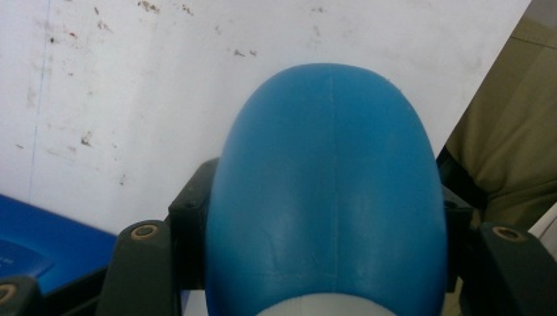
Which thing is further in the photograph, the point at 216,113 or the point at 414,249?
the point at 216,113

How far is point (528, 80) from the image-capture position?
0.299 metres

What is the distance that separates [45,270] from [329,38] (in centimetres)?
26.2

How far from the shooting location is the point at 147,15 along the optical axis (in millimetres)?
200

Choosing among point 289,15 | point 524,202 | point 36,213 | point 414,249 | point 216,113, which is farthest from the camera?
point 524,202

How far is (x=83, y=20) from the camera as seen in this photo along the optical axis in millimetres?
204

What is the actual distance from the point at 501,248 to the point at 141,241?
0.272 ft

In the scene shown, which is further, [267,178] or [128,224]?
[128,224]

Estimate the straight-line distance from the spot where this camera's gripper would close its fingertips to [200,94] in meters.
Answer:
0.134

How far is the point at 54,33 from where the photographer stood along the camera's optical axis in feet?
0.683

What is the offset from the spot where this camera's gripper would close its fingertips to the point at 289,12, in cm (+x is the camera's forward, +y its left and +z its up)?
(8.1, 0.2, 10.7)

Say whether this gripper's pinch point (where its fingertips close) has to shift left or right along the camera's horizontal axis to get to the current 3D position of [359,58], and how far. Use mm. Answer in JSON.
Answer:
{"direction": "right", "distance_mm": 48}

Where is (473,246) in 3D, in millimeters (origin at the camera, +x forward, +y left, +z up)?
(72, -50, -22)

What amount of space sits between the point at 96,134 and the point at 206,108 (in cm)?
9.6

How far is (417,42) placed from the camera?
0.196 meters

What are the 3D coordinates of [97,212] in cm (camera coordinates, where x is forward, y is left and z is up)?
(25.1, 16.0, -4.8)

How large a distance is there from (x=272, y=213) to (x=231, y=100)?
16.3 cm

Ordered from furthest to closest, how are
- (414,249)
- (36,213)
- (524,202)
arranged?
(524,202), (36,213), (414,249)

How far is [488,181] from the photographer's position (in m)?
0.371

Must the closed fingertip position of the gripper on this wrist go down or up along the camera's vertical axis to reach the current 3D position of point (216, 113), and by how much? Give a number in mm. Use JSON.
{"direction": "up", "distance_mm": 42}

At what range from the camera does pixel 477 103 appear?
0.331 m

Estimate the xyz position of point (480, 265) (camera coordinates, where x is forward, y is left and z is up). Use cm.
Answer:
(6.7, -4.8, -2.5)

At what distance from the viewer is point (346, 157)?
7.0 cm

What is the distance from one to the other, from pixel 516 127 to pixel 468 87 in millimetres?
172

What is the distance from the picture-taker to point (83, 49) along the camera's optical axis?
210 mm

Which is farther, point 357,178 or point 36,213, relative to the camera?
point 36,213
